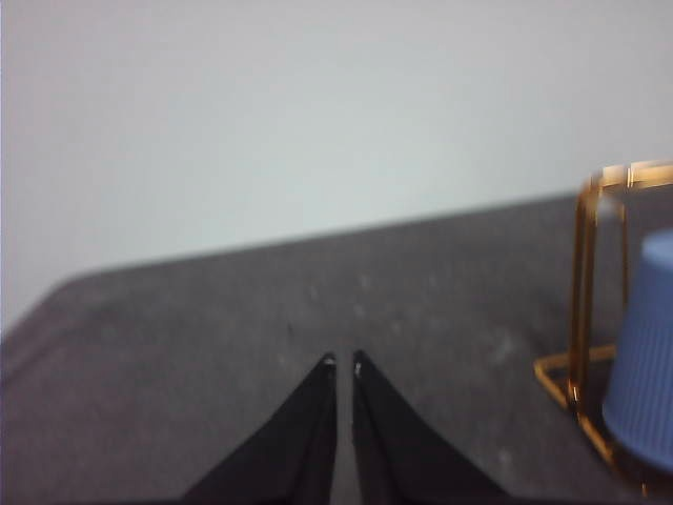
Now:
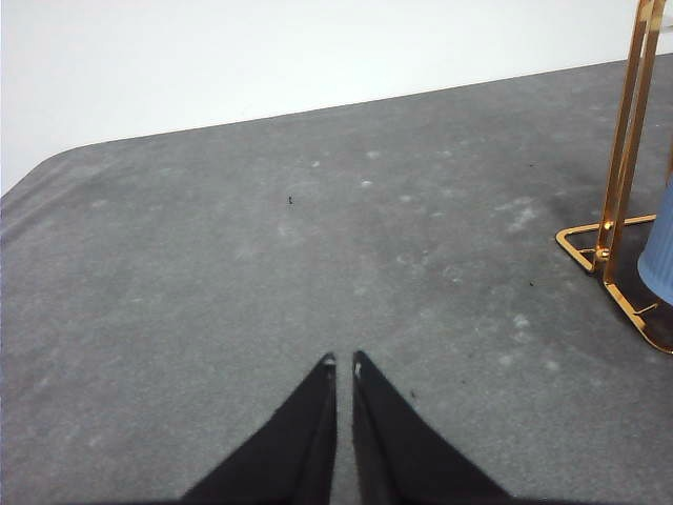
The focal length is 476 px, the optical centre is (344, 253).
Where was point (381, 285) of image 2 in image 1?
hidden
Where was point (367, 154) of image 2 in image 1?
[360, 281]
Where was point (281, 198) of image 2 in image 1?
[281, 326]
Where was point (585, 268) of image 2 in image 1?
[560, 401]
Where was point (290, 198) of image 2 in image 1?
[290, 326]
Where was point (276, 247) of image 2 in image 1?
[276, 379]
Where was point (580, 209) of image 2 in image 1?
[555, 341]
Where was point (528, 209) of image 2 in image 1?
[508, 341]
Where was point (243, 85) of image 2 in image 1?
[247, 216]
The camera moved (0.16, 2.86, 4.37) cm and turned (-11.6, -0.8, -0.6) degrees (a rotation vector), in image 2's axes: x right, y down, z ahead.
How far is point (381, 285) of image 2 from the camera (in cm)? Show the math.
Same point in image 1: hidden, so can't triangulate
Depth ~ 34.0 cm
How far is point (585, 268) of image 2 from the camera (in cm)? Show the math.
Same point in image 1: (560, 401)
Lens distortion: small
With the camera's turn undone = (560, 401) rotated by (11.6, 0.8, 0.6) degrees = (558, 303)
Disparity in y = 303 - 268 = 35 px
Pixels from centre = 303 - 253 = 50 px
Depth = (focal length * move down - pixels from centre * move ahead) / disparity = (476 * 2.86 - 50 * 4.37) / 35 = (1361.36 - 218.5) / 35 = 1142.86 / 35 = 32.7 cm
